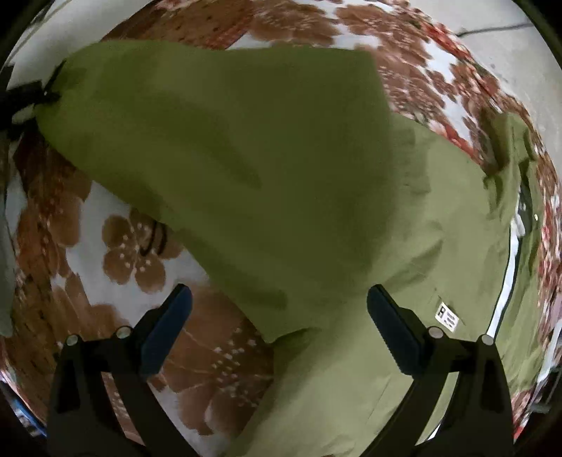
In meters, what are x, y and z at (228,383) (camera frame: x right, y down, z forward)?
(-0.046, 0.136, 0.148)

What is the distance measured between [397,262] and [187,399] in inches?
9.00

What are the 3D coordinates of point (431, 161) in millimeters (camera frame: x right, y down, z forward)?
(171, -76, 191)

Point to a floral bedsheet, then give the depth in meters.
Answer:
(133, 253), 0.157 meters

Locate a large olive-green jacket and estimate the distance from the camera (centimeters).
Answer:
[281, 158], 16.5 centimeters

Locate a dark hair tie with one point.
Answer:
(154,242)

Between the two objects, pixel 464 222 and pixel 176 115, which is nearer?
pixel 176 115

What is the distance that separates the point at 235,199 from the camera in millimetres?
162

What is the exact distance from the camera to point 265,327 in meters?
0.151

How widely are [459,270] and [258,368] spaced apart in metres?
0.243

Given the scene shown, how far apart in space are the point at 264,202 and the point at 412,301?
161 mm

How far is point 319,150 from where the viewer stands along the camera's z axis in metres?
0.161

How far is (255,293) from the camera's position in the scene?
15.5 centimetres

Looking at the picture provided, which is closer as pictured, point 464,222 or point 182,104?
point 182,104

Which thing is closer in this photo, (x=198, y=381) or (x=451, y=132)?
(x=198, y=381)

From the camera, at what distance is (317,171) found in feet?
0.530

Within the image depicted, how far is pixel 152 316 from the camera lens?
0.244 ft

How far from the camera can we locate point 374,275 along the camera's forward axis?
15.9cm

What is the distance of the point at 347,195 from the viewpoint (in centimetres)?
15.9

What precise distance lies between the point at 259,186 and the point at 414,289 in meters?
0.166
